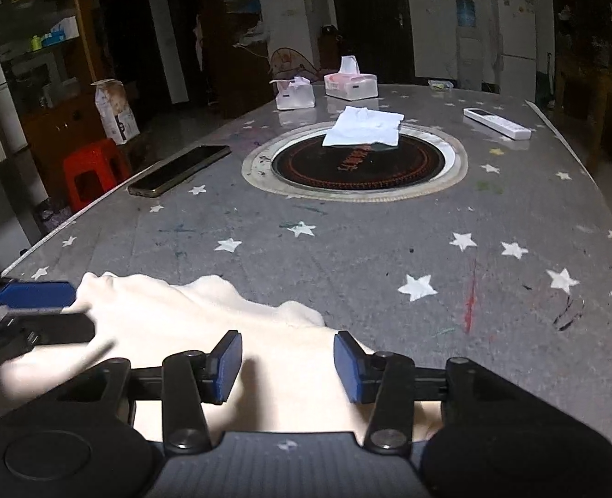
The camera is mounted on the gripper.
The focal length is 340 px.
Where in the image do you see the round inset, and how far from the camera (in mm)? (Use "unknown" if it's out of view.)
(357, 163), 432 mm
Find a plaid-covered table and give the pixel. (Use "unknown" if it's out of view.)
unknown
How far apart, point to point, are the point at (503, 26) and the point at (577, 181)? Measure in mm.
4082 mm
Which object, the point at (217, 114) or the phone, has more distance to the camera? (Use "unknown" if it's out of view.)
the point at (217, 114)
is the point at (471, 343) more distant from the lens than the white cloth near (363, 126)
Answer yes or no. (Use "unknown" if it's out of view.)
no
